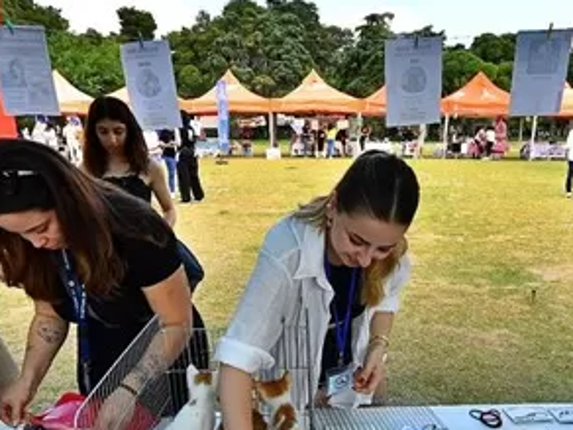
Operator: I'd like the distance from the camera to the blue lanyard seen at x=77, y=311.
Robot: The blue lanyard seen at x=77, y=311 sits about 1.630 m away.
